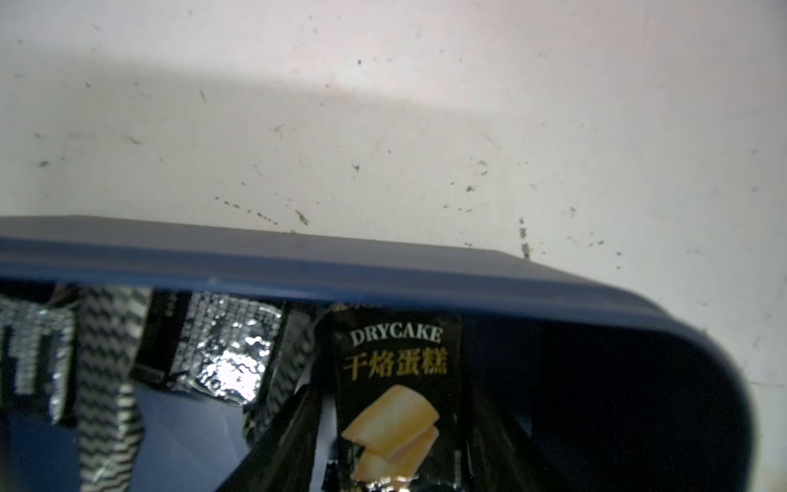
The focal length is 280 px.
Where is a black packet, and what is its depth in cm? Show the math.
Location: (397, 366)
Edge pixels: (336, 399), (460, 398)
Apparent size = sqrt((460 - 336)**2 + (399 - 398)**2) = 124 px
Physical size ~ 3.5 cm
Distance = focal length * physical size / apparent size = 280 * 3.5 / 124 = 7.9 cm
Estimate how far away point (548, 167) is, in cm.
9.8
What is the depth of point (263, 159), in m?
0.093
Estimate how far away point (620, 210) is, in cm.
10.0
